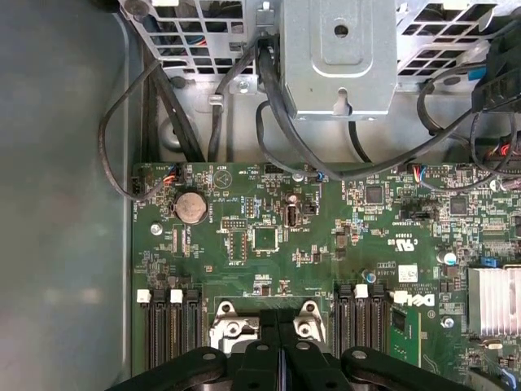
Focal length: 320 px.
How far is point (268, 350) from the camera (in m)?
0.108
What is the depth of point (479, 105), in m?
0.172
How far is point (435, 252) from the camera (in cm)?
21.7
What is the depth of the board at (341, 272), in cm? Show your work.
Actual size ~ 22.5 cm
Edge pixels: (133, 270), (467, 274)
Size in the image = sqrt((467 - 133)**2 + (274 - 270)**2) = 334 px
Distance from the camera = focal length * actual size / size in the image = 320 * 22.5 / 334 = 21.6 cm
